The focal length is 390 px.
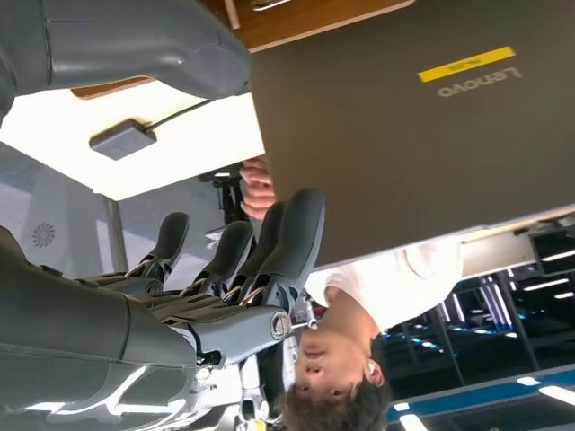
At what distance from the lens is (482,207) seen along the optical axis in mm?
256

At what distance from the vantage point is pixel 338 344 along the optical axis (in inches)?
28.68

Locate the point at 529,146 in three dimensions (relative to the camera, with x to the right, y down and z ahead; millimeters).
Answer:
(158, -45, 269)

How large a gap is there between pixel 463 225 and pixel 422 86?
119mm

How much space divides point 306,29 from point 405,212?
13.5cm

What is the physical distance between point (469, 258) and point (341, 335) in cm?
226.7

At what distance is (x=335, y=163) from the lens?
0.289 m

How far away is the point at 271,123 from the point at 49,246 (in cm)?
129.7

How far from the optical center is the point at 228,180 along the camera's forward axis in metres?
2.347

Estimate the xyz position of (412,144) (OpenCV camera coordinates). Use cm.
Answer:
(8.8, -5.1, 28.5)

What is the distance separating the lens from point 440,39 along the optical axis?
1.065 ft

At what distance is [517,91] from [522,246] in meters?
2.760

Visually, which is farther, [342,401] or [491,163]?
[342,401]

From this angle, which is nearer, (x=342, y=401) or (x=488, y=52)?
(x=488, y=52)

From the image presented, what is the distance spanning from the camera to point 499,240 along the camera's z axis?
8.902 feet

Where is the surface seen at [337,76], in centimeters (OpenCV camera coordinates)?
(4.1, -11.5, 32.8)

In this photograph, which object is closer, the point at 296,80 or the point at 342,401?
the point at 296,80

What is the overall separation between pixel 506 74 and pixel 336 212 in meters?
0.164

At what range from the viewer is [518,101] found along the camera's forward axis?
28.6 cm

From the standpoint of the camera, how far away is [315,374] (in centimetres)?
71.3

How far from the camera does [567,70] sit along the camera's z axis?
29.1cm
